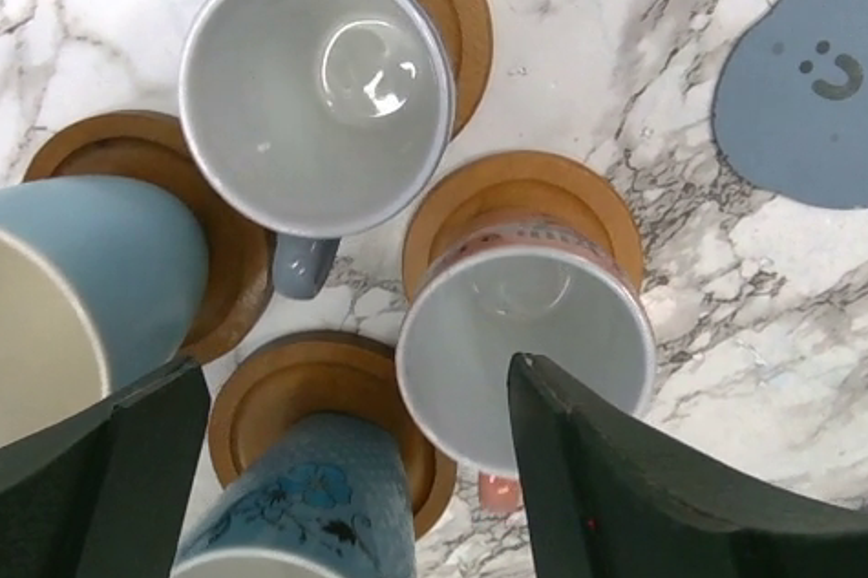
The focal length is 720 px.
Question: you're the gripper. is the pale cup at pixel (525, 335) less than 10 cm from your fingertips? True or false?
Answer: false

Question: Which direction and how far sideways to align the fingertips with the grey-white cup at pixel (317, 94), in cm?
Answer: 1.7 cm to the left, more or less.

Question: Estimate the left/right move needed to align the gripper with the light blue cup at pixel (0, 317). (Unit: cm)
Answer: Roughly 11.6 cm to the left for the light blue cup at pixel (0, 317).

Question: Compute the distance along the gripper's forward axis from the finger tips to the grey-white cup at pixel (317, 94). (Unit: cm)
Answer: Looks like 12.9 cm.

Question: remaining fingertip advance to the light blue cup at pixel (0, 317), in cm?
Answer: That'd be 5.5 cm.

